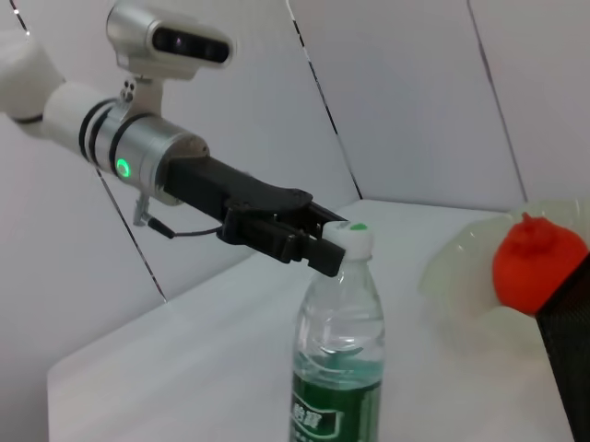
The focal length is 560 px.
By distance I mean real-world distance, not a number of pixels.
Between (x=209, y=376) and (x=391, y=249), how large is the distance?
0.978 feet

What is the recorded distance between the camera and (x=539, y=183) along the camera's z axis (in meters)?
0.656

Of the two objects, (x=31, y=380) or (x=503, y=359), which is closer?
(x=503, y=359)

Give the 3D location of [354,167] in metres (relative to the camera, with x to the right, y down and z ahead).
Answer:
(0.098, -0.102, 1.024)

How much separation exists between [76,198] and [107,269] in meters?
0.121

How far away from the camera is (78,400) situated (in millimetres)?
699

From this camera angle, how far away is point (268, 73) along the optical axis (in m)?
0.959

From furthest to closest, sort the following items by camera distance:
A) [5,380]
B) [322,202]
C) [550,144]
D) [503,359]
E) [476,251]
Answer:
1. [322,202]
2. [5,380]
3. [550,144]
4. [476,251]
5. [503,359]

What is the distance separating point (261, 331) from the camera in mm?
675

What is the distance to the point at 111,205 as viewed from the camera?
88.6 centimetres

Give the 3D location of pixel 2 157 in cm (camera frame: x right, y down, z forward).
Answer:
(-43.2, -9.5, 81.5)

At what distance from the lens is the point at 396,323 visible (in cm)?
56.8

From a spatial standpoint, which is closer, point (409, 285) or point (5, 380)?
point (409, 285)

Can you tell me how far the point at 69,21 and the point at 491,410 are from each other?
77.0 cm

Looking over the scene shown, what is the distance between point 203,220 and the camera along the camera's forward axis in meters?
0.950

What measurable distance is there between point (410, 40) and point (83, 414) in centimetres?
61.2

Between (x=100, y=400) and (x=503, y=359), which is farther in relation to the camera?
(x=100, y=400)

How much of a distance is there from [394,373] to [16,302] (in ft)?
2.043

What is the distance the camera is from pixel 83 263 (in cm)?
87.9

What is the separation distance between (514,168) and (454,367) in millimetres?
315

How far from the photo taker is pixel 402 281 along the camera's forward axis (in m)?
0.656

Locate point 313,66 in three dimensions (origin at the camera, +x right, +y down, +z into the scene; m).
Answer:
(0.022, -0.273, 0.982)

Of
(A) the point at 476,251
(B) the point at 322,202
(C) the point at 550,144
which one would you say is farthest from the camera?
(B) the point at 322,202
